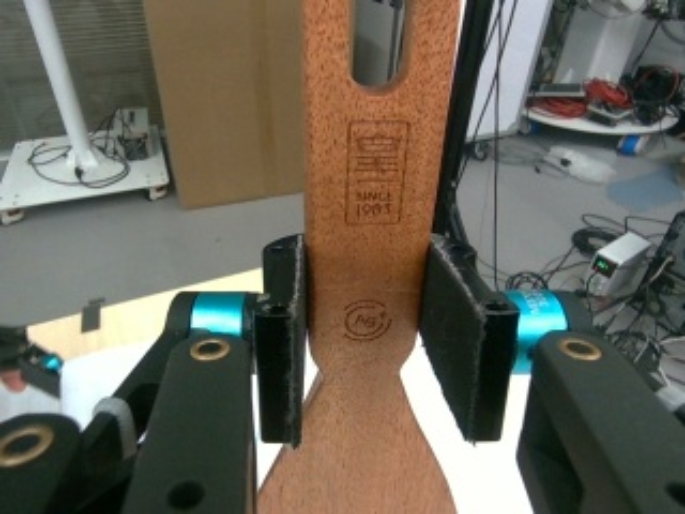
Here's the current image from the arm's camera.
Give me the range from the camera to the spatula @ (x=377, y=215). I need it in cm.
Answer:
9
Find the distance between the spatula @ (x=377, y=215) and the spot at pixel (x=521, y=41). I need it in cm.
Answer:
254
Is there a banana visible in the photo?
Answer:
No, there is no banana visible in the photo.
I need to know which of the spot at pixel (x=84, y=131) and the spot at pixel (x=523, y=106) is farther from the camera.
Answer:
spot at pixel (x=523, y=106)
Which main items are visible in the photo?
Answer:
A brown wooden utensil, black gripper jaws, a cardboard panel, a white wheeled base with a pole, and various cables are visible.
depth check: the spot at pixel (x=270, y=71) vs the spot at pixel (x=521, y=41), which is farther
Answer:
spot at pixel (x=521, y=41)
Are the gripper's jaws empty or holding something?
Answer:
The gripper's jaws are holding something between them.
